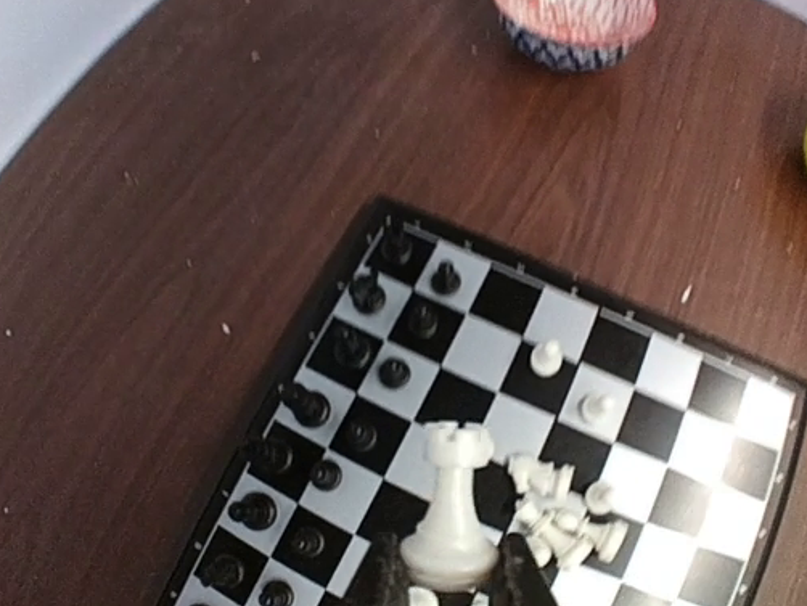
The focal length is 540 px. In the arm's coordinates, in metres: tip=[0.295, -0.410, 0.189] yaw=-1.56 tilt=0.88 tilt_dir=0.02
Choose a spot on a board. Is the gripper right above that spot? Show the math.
Board: at (695, 447)
Going straight down, the gripper lands at: (449, 558)
Gap right in the picture ≈ 0.126 m
Gap up in the picture ≈ 0.040 m
Picture right, in the arm's axes = (cos(yaw), sin(yaw)) = (cos(-1.56), sin(-1.56)) = (0.011, -1.000)
Picture up, in the arm's axes = (-sin(yaw), cos(yaw)) = (1.000, 0.011)
Move = gap right * picture right + gap up * picture up = 0.126 * (0.011, -1.000) + 0.040 * (1.000, 0.011) = (0.041, -0.126) m
New position = tip + move = (0.295, -0.410) + (0.041, -0.126) = (0.336, -0.536) m
Length of the move = sqrt(0.041^2 + (-0.126)^2) = 0.133 m
Lined up (within 0.02 m)? 0.133 >= 0.02, so no
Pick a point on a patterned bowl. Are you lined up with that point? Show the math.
Patterned bowl: at (574, 5)
Going straight down, the gripper lands at: (449, 558)
Gap right in the picture ≈ 0.098 m
Gap up in the picture ≈ 0.369 m
Picture right, in the arm's axes = (cos(yaw), sin(yaw)) = (cos(-1.56), sin(-1.56)) = (0.011, -1.000)
Picture up, in the arm's axes = (-sin(yaw), cos(yaw)) = (1.000, 0.011)
Move = gap right * picture right + gap up * picture up = 0.098 * (0.011, -1.000) + 0.369 * (1.000, 0.011) = (0.370, -0.094) m
New position = tip + move = (0.295, -0.410) + (0.370, -0.094) = (0.665, -0.504) m
Length of the move = sqrt(0.370^2 + (-0.094)^2) = 0.382 m
Lined up (within 0.02 m)? 0.382 >= 0.02, so no
